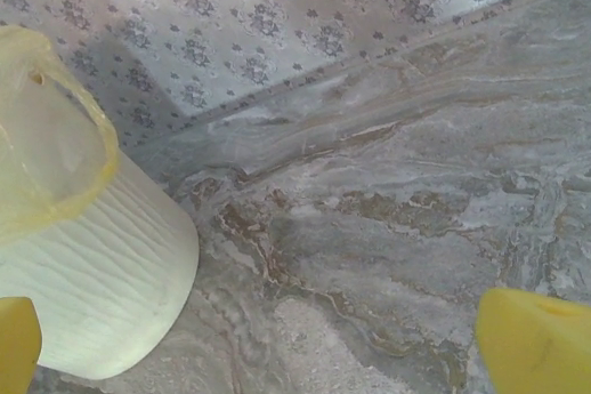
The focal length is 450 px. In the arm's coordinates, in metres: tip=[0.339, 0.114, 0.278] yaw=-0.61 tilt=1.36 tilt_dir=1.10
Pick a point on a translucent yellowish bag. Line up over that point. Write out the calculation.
Translucent yellowish bag: pixel (1, 150)
Going straight down, the gripper lands: below the picture
Gap right in the picture ≈ -0.202 m
Gap up in the picture ≈ 0.184 m
Picture right, in the arm's axes = (cos(yaw), sin(yaw)) = (cos(-0.61), sin(-0.61)) = (0.820, -0.573)
Picture up, in the arm's axes = (-sin(yaw), cos(yaw)) = (0.573, 0.820)
Move = gap right × picture right + gap up × picture up = -0.202 × (0.820, -0.573) + 0.184 × (0.573, 0.820) = (-0.060, 0.267) m
Goal = tip + move = (0.339, 0.114) + (-0.060, 0.267) = (0.279, 0.381) m
Distance to move = √((-0.060)² + 0.267²) = 0.274 m
Lined up to begin with (within 0.02 m)? 0.274 ≥ 0.02, so no
